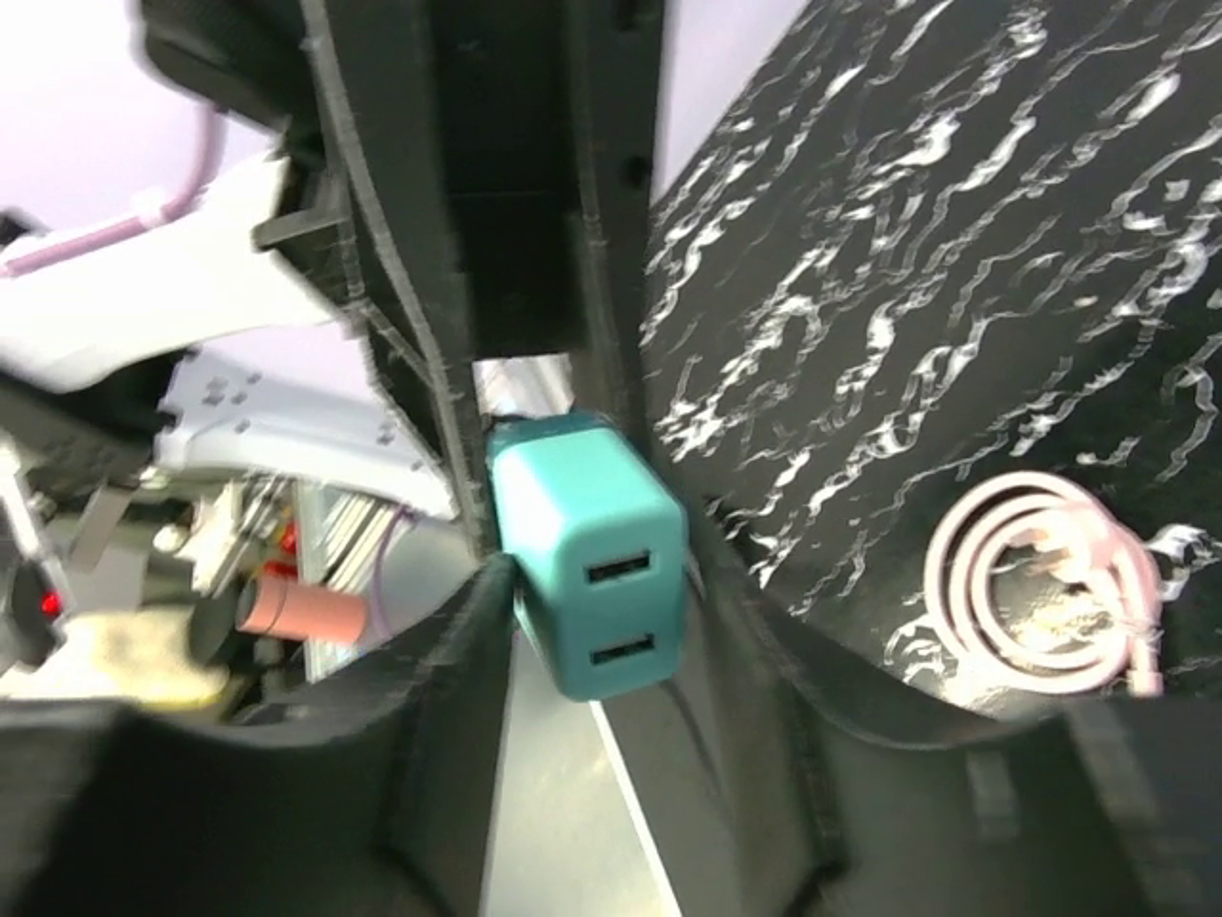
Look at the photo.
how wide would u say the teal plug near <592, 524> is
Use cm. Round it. 3 centimetres
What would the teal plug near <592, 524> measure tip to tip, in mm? 56 millimetres
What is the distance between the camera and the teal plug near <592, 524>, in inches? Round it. 5 inches
